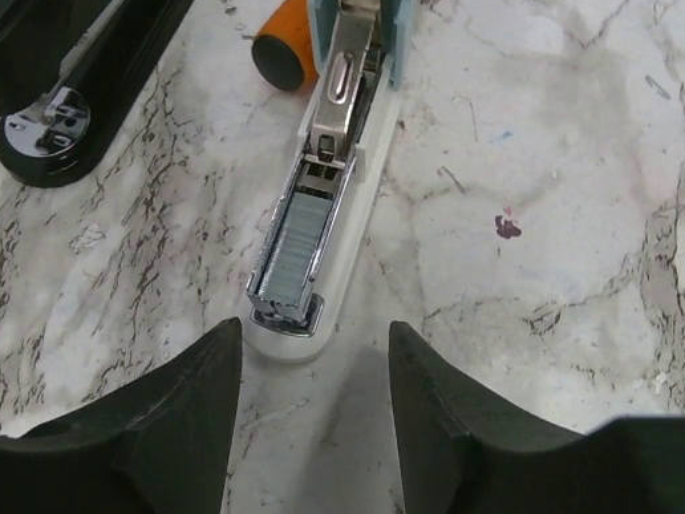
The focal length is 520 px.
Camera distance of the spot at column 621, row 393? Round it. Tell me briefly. Roughly 6 inches.
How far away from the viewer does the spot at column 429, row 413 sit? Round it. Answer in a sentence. Its depth is about 3 inches.
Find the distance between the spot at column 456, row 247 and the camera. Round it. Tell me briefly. 7 inches or so.
